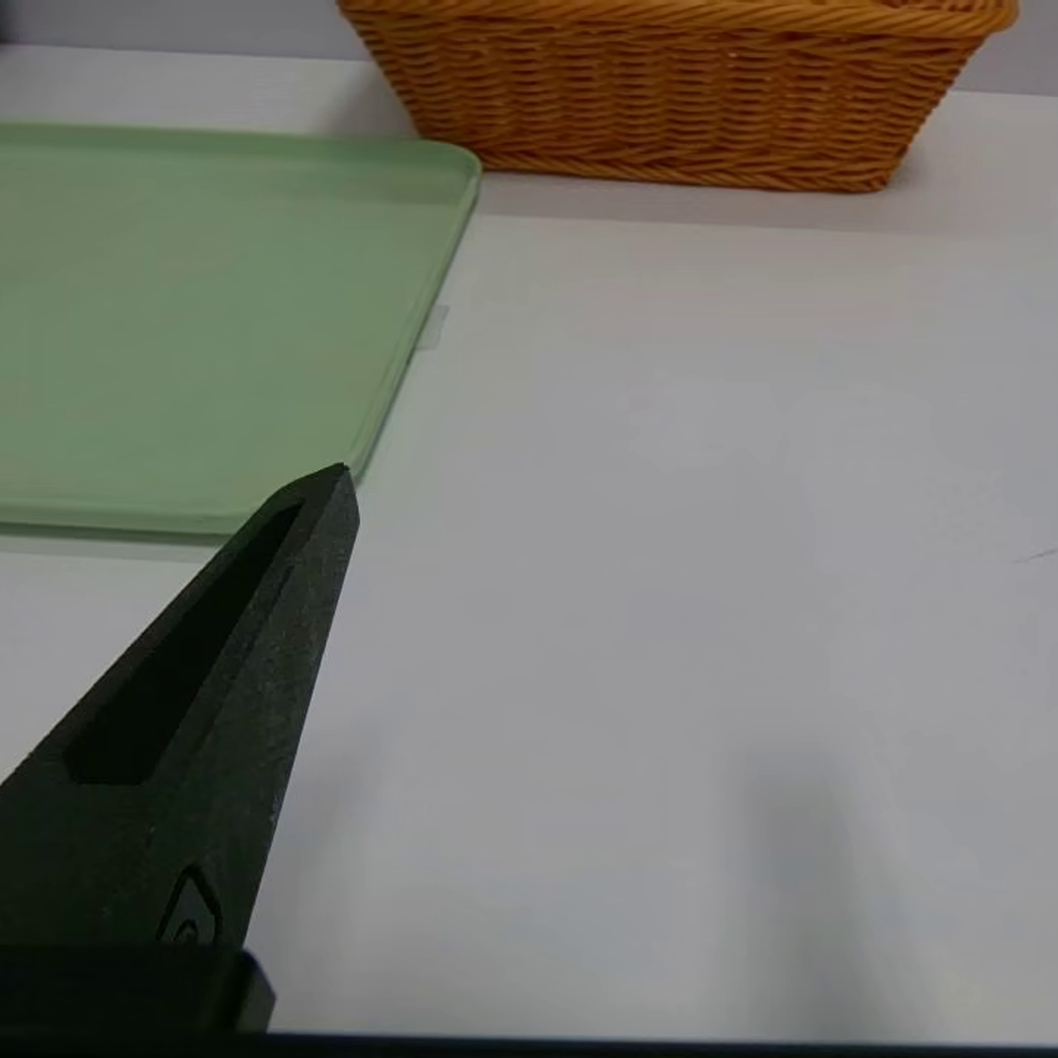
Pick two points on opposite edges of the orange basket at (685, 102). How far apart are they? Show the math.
Physical size ≈ 23.8 cm
Edge pixels: (398, 96), (942, 96)
Apparent size = 942 - 398 = 544 px
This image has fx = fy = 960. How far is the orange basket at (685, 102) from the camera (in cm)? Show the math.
Distance from the camera = focal length * physical size / apparent size = 960 * 23.8 / 544 = 42.0 cm
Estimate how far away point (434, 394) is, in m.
0.32
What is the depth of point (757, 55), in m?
0.39
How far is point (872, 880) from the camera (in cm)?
19.5
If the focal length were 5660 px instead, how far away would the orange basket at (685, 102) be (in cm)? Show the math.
Distance from the camera = focal length * physical size / apparent size = 5660 * 23.8 / 544 = 247.6 cm
